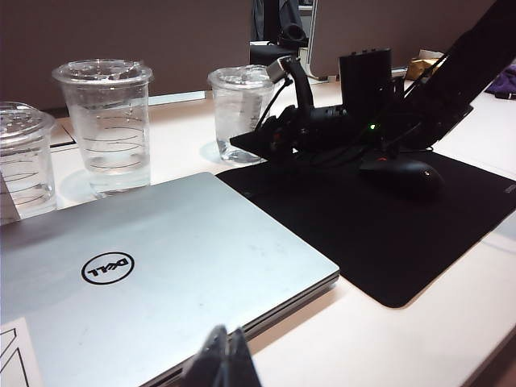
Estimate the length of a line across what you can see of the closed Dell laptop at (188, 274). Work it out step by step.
Physical span ≈ 23.1 cm
Endpoints: (25, 318), (306, 244)
Span in pixels = √((306 − 25)² + (318 − 244)²) = 291 px
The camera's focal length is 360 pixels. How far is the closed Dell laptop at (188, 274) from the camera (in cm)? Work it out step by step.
Distance from the camera = focal length × physical span / span in pixels = 360 × 23.1 / 291 = 28.6 cm
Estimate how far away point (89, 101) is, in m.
0.359
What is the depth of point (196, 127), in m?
0.665
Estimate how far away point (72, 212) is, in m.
0.375
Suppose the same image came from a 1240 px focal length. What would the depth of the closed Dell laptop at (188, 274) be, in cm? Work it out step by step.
Distance from the camera = focal length × physical span / span in pixels = 1240 × 23.1 / 291 = 98.4 cm
